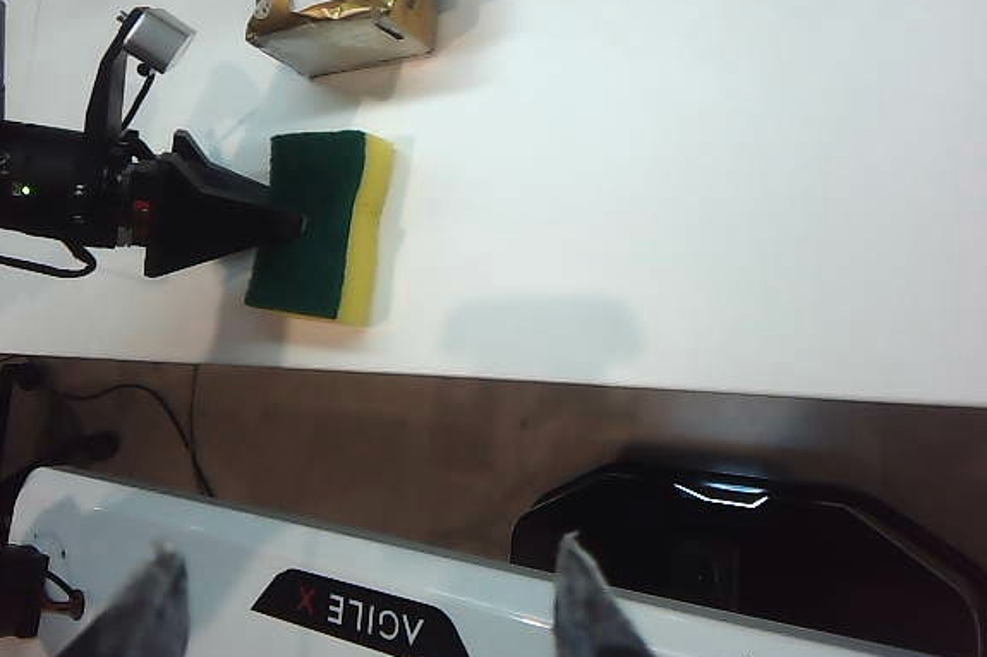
**How far must you still advance to be level with the sponge @ x=328, y=175?
1) 664 millimeters
2) 319 millimeters**
2) 319 millimeters

**The box @ x=366, y=30: how far in front of the fingers, along the direction the hand points?
1) 1554 millimeters
2) 574 millimeters
3) 349 millimeters
4) 945 millimeters**
3) 349 millimeters

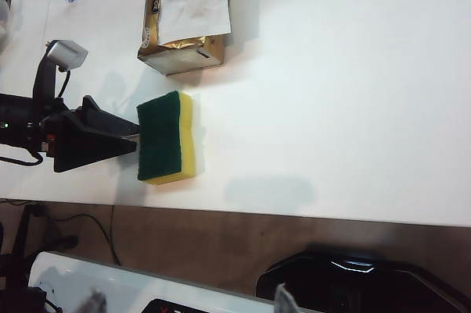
**How far must you still advance to be level with the tissue pack @ x=199, y=52?
1) 177 millimeters
2) 91 millimeters
3) 345 millimeters**
3) 345 millimeters

**The sponge @ x=166, y=147: how far in front of the fingers, along the direction the hand points?
1) 302 millimeters
2) 137 millimeters**
1) 302 millimeters

